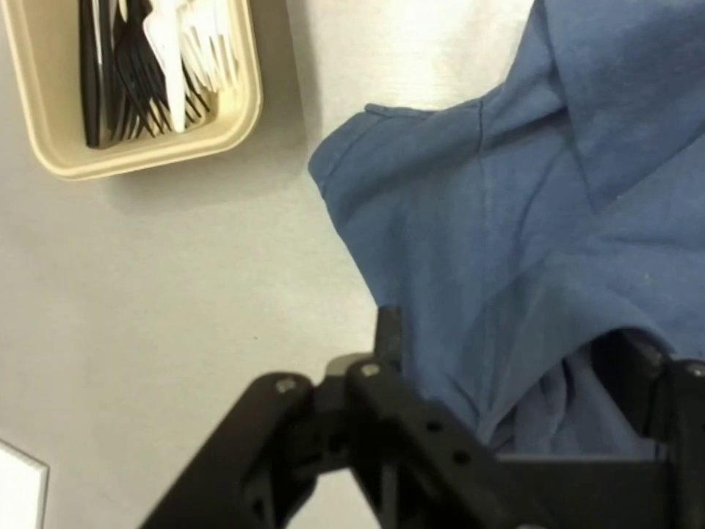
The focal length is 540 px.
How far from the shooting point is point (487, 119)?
24.5cm

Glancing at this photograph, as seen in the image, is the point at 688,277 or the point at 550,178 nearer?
the point at 688,277

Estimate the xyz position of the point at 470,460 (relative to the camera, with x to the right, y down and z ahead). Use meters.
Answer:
(0.019, 0.032, 0.086)

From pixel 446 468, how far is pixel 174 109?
27.8 cm

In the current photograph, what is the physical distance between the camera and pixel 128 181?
1.195 ft

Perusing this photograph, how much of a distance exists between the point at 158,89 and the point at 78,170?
0.06m

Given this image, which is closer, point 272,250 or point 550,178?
point 550,178

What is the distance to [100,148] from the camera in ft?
1.10

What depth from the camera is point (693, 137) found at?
21.5cm

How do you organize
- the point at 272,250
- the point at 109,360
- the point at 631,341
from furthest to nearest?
the point at 109,360, the point at 272,250, the point at 631,341

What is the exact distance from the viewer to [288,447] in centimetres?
10.8

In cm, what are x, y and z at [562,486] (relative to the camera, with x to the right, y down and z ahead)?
(3.5, 3.7, 8.7)

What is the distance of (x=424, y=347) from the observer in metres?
0.26

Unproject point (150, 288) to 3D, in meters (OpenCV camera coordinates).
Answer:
(-0.133, 0.016, 0.371)

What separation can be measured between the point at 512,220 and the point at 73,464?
1.239 feet

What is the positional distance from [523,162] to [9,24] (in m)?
0.30

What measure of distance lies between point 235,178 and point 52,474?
0.29 meters

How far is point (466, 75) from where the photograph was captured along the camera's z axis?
268mm

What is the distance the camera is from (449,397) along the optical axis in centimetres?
25.6

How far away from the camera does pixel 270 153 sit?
0.32m

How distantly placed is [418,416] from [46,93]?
33.2 cm

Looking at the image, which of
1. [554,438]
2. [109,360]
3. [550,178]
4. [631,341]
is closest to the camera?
[631,341]

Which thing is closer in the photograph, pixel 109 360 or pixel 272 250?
pixel 272 250
